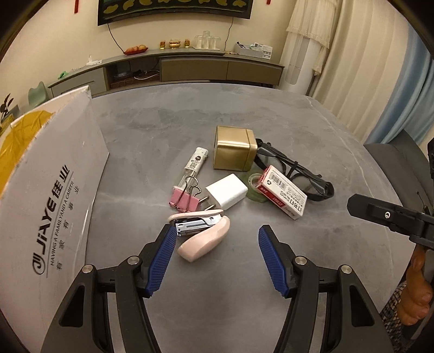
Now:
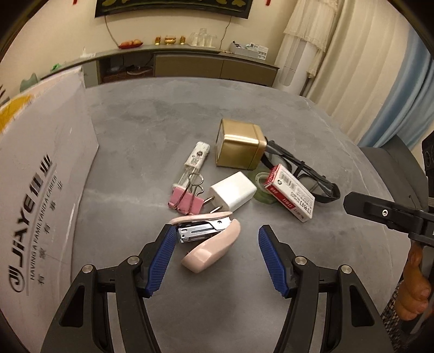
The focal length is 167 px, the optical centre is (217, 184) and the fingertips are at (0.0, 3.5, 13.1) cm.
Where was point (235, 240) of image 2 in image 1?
[224, 234]
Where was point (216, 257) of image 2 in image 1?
[208, 248]
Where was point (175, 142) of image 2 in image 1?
[177, 148]
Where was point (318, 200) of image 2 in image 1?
[311, 199]
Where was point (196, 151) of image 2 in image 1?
[195, 156]
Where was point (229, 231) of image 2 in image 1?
[220, 226]
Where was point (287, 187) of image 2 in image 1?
[277, 187]
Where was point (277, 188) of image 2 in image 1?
[267, 188]
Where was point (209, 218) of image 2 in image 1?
[202, 214]
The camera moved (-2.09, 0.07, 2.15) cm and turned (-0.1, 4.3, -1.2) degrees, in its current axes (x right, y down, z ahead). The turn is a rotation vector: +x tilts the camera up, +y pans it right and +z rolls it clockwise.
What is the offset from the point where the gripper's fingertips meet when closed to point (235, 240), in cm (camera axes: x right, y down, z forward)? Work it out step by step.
In image 1: (224, 234)
Lens distortion: small
With the camera's turn undone = (224, 234) rotated by (0.1, -4.3, 1.2) degrees = (210, 234)
Shift in x = 210 - 235 = -25 px
Pixels from centre = 210 - 217 = -7 px
Depth = (focal length * move right - pixels from centre * move ahead) / shift = (167 * (-2.09) - (-7) * 2.15) / (-25) = (-349.03 - (-15.05)) / (-25) = -333.98 / (-25) = 13.4 cm
Right of the camera = (x - centre x) * depth / focal length = (235 - 217) * 13.4 / 167 = 1.4 cm
Down from the camera = (y - centre y) * depth / focal length = (240 - 184) * 13.4 / 167 = 4.5 cm
From the fingertips = (right, down, depth) - fingertips = (1.4, 4.5, 13.4) - (0.0, 3.5, 13.1) = (1.4, 1.0, 0.3) cm
Between the fingers? maybe
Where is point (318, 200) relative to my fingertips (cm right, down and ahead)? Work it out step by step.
In image 1: (311, 199)
Lens distortion: too large to triangulate
Estimated depth ≈ 19.8 cm
Right of the camera ≈ 13.8 cm
Down from the camera ≈ 2.2 cm
From the fingertips = (right, down, depth) - fingertips = (13.8, 2.2, 19.8) - (0.0, 3.5, 13.1) = (13.8, -1.3, 6.7) cm
Between the fingers? no
